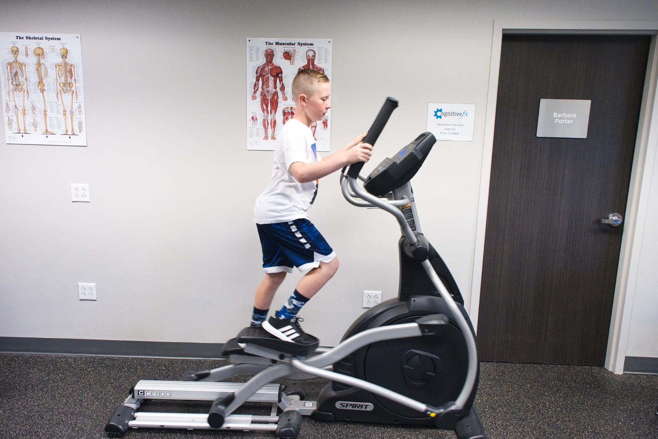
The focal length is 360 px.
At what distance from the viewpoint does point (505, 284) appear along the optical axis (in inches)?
85.2

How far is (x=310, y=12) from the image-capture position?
6.29ft

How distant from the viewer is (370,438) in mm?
1525

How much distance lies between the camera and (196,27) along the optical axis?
1927 millimetres

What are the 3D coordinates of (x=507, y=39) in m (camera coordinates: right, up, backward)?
(0.98, 0.99, -1.99)

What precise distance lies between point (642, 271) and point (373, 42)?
6.54 feet

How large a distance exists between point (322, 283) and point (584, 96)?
1804 millimetres

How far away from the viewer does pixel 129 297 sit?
2.11 meters

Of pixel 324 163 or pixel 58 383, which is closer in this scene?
pixel 324 163

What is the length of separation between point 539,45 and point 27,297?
331cm

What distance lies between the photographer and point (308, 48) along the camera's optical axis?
6.33 ft

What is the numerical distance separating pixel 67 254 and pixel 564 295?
298 centimetres

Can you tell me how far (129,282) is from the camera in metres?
2.10

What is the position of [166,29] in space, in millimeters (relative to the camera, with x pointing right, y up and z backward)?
(-883, 1027, -1929)

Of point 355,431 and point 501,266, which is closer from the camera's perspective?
point 355,431

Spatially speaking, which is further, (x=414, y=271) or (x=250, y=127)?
(x=250, y=127)

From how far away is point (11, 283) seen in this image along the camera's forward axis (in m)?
2.10

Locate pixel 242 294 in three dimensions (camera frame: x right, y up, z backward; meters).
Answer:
(-0.52, -0.45, -2.11)

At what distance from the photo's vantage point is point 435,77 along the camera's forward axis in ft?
6.42

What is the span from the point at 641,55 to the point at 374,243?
178 centimetres

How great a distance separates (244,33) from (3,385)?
2223 mm
